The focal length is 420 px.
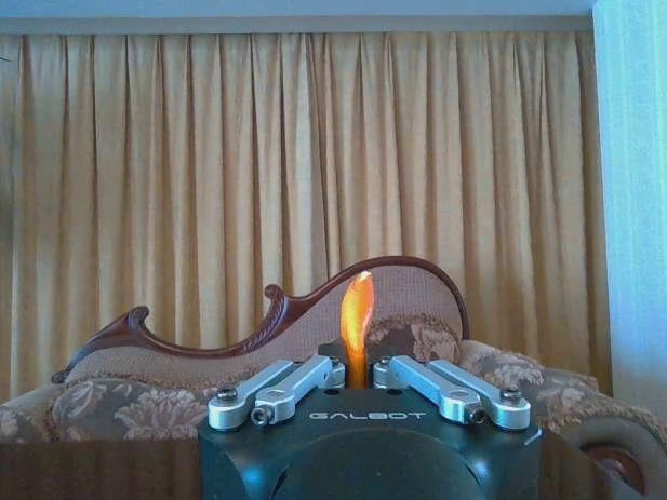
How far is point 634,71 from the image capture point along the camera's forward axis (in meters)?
1.75

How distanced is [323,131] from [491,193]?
3.252ft

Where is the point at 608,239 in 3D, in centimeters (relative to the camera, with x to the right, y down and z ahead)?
(126.1, -5.0, 193.2)

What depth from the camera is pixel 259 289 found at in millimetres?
2285

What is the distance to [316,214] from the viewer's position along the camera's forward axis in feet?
7.48

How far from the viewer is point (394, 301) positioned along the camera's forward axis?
170.7 cm

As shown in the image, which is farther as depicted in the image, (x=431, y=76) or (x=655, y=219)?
(x=431, y=76)

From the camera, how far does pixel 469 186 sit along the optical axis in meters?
2.37

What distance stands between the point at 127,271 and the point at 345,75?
5.299 ft

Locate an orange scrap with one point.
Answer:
(357, 315)

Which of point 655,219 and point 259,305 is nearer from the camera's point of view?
point 655,219

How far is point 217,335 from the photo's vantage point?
2247mm

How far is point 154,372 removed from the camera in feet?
5.33

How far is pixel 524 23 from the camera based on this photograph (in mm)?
2335

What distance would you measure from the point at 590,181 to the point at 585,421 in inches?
74.66

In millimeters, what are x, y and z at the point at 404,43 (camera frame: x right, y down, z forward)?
(406, -1174, 2407)

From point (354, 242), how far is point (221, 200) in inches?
29.80
